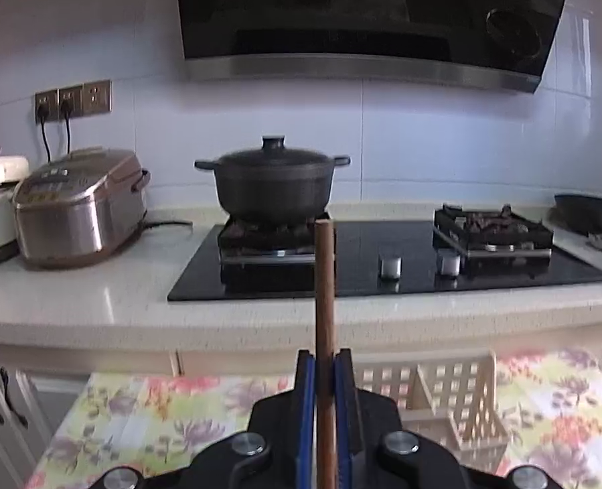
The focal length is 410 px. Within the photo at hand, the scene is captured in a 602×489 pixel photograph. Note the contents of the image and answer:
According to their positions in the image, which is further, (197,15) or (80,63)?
(80,63)

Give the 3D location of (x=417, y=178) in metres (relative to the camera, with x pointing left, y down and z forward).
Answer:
(-0.318, -0.183, 1.097)

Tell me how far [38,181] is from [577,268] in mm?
1089

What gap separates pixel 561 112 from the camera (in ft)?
3.423

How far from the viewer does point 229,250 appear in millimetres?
741

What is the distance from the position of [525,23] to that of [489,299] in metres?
0.714

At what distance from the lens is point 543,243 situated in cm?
75.7

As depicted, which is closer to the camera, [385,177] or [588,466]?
[588,466]

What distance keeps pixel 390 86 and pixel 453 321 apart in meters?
0.715

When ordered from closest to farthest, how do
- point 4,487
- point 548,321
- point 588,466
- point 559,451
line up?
1. point 588,466
2. point 559,451
3. point 548,321
4. point 4,487

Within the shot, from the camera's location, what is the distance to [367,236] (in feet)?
2.966

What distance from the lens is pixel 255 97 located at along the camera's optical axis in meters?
1.024

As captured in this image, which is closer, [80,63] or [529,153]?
[80,63]

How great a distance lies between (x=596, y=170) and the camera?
1095mm

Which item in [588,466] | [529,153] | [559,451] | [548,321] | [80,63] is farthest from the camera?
[529,153]

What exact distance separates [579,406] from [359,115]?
0.854 m

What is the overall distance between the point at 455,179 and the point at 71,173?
3.176 feet

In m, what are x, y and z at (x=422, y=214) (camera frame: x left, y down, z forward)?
(-0.325, -0.081, 1.073)

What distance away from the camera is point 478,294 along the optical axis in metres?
0.601

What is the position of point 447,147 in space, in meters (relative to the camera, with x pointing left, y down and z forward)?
(-0.402, -0.271, 1.074)

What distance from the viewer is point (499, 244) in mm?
769

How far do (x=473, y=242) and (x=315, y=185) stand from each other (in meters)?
0.325

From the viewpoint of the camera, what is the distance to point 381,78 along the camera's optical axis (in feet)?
3.336
